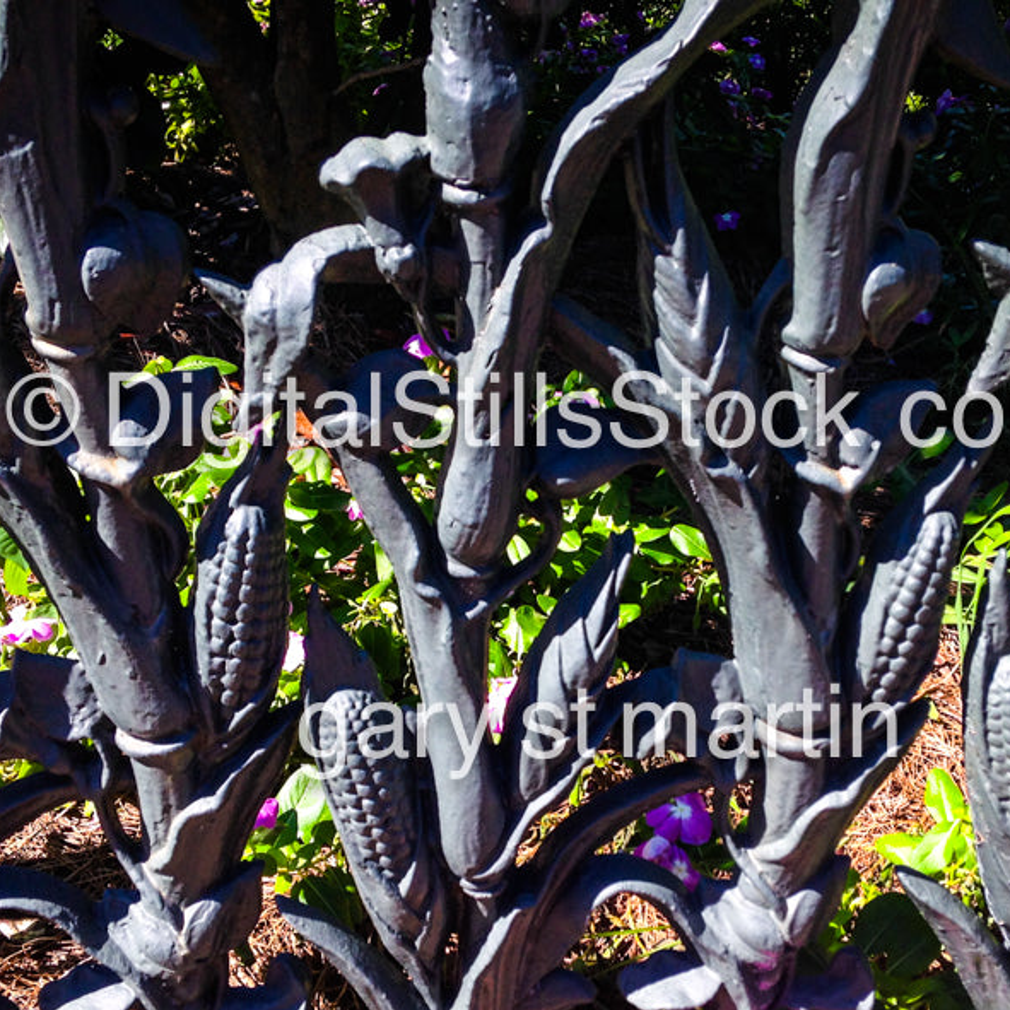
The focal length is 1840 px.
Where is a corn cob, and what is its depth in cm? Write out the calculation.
Position in the image: (380, 829)
Edge pixels: (339, 692), (428, 980)
Size in pixels = sqrt((428 - 339)^2 + (980 - 692)^2) = 301 px
Real size: about 13.4 cm
Distance = focal length * real size / size in pixels = 1840 * 13.4 / 301 = 81.9 cm
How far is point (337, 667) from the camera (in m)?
0.800
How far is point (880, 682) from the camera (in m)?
0.795
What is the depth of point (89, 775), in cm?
81.8
